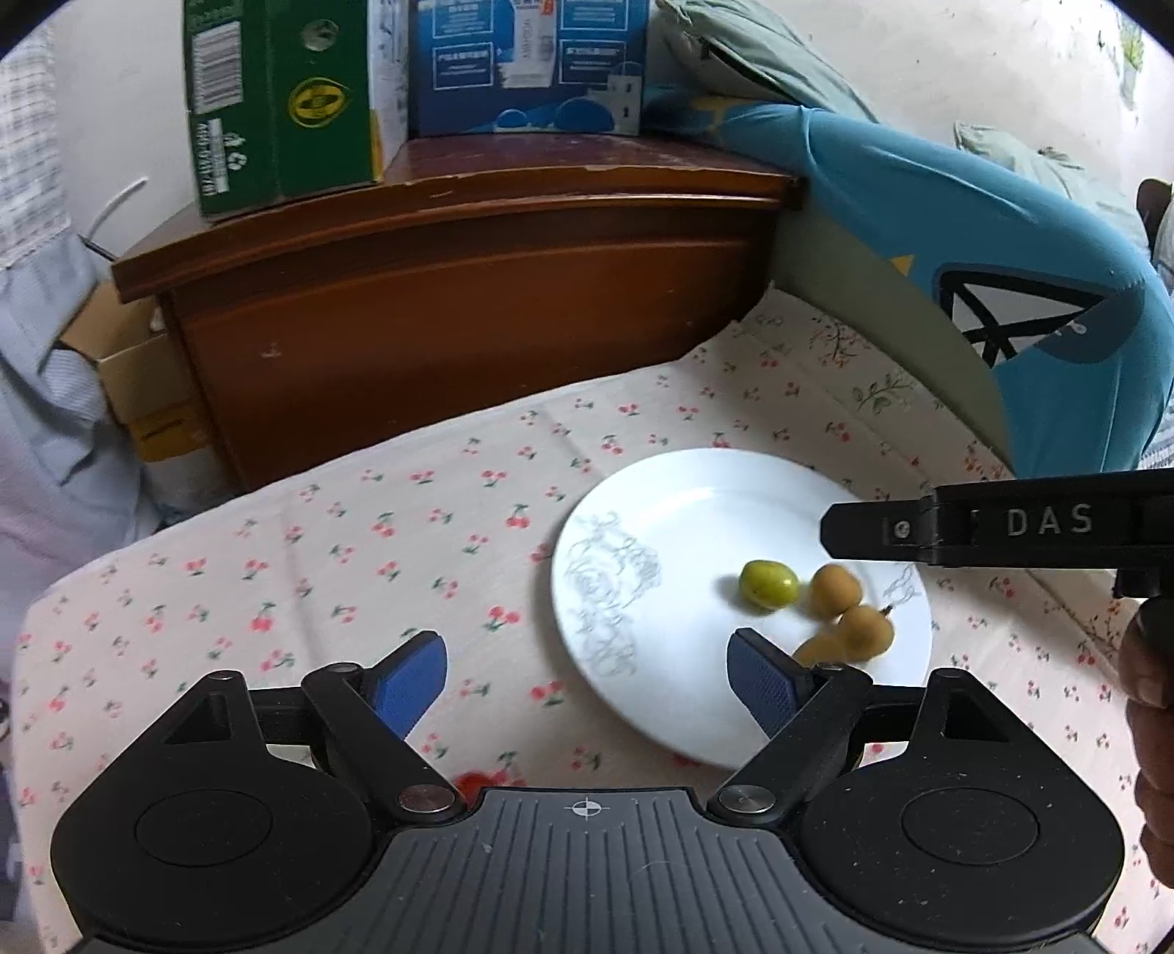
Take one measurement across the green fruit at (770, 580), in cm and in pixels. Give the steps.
Actual span ≈ 2.4 cm
Edges: (764, 608), (775, 561)
Apparent span = √((775 − 764)² + (608 − 561)²) = 48 px
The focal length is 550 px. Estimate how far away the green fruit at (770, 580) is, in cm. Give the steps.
Distance from the camera = focal length × actual span ÷ apparent span = 550 × 2.4 ÷ 48 = 27.5 cm
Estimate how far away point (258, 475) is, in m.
0.373
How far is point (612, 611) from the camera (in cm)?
25.8
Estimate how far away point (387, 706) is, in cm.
10.0
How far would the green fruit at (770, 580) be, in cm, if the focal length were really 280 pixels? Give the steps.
Distance from the camera = focal length × actual span ÷ apparent span = 280 × 2.4 ÷ 48 = 14.0 cm
